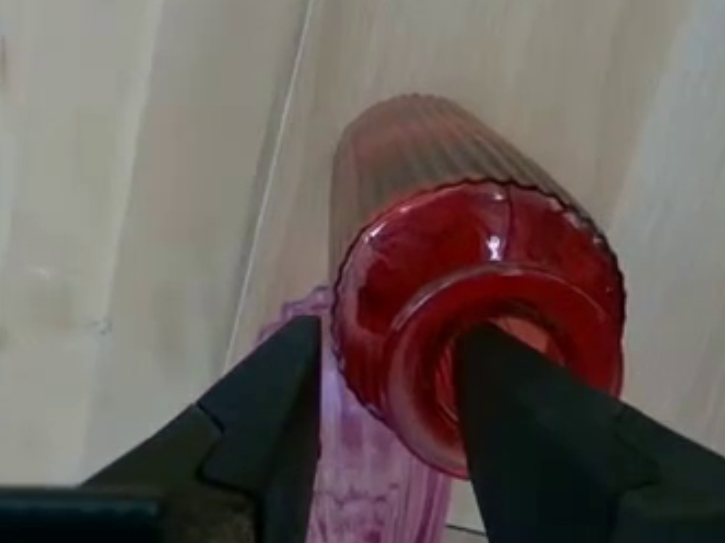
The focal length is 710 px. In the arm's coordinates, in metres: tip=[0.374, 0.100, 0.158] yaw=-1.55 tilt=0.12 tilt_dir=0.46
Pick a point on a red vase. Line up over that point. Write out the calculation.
Red vase: at (478, 298)
Where the gripper would land: (397, 348)
Offset right in the image ≈ 0.011 m
Offset up in the image ≈ 0.011 m
Image right, in the arm's axes = (cos(yaw), sin(yaw)) = (cos(-1.55), sin(-1.55)) = (0.021, -1.000)
Image up, in the arm's axes = (-sin(yaw), cos(yaw)) = (1.000, 0.021)
Move = offset right * image right + offset up * image up = 0.011 * (0.021, -1.000) + 0.011 * (1.000, 0.021) = (0.011, -0.011) m
New position = tip + move = (0.374, 0.100) + (0.011, -0.011) = (0.385, 0.089) m
Distance to move = sqrt(0.011^2 + (-0.011)^2) = 0.016 m
Already lined up (within 0.02 m)? 0.016 < 0.02, so yes
